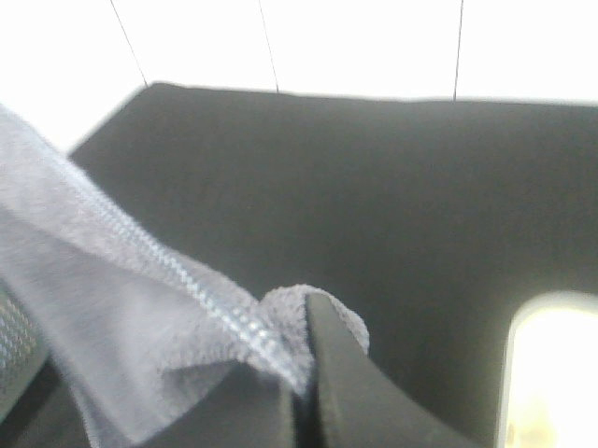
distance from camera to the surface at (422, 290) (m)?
Relative to the camera, the surface at (422, 290) sits at a depth of 0.62 m.
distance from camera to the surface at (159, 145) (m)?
Relative to the camera, the surface at (159, 145) sits at a depth of 0.95 m.
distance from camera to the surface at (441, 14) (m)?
Relative to the camera, the surface at (441, 14) sits at a depth of 0.80 m.
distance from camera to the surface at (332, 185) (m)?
Relative to the camera, the surface at (332, 185) sits at a depth of 0.79 m.
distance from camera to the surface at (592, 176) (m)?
Relative to the camera, the surface at (592, 176) sits at a depth of 0.71 m.
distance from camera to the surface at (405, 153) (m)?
Relative to the camera, the surface at (405, 153) sits at a depth of 0.81 m.
